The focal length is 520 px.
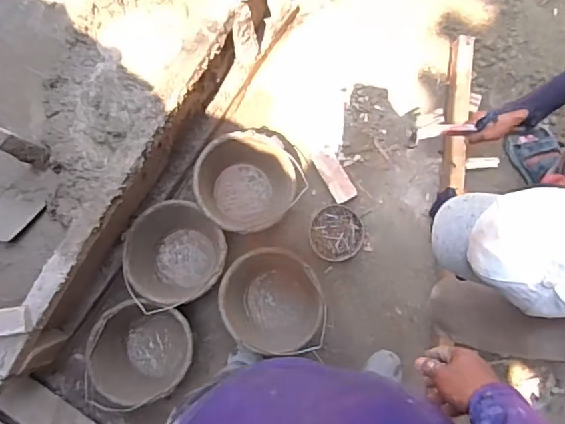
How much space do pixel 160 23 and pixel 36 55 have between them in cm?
36.0

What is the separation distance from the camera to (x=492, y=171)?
132.1 cm

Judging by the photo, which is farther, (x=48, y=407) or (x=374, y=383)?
(x=48, y=407)

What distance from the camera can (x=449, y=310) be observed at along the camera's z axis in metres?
1.054

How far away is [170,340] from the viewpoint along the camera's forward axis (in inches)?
52.02

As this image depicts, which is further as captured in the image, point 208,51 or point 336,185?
point 336,185

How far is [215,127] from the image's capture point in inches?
52.14

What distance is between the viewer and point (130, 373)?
1321mm

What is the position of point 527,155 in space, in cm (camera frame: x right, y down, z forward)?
(60.6, -14.1, 127.8)

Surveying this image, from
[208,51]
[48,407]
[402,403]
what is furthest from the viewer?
[48,407]

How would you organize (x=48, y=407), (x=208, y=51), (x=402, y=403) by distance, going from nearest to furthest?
1. (x=402, y=403)
2. (x=208, y=51)
3. (x=48, y=407)

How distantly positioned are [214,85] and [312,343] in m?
0.653

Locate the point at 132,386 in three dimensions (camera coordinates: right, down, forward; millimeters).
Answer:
(-384, 447, 1326)

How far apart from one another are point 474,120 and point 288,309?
0.629m

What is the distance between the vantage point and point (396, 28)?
4.489ft

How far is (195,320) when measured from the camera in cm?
129.9

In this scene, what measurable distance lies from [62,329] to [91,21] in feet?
2.531

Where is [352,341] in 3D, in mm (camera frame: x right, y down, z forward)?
(172, 319, 1272)

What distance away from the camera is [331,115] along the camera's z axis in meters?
1.369

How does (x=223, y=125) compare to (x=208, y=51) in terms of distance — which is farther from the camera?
(x=223, y=125)

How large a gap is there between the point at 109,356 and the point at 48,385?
0.537 feet

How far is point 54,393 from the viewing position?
1288 mm

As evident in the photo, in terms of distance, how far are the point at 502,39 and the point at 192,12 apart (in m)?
0.788
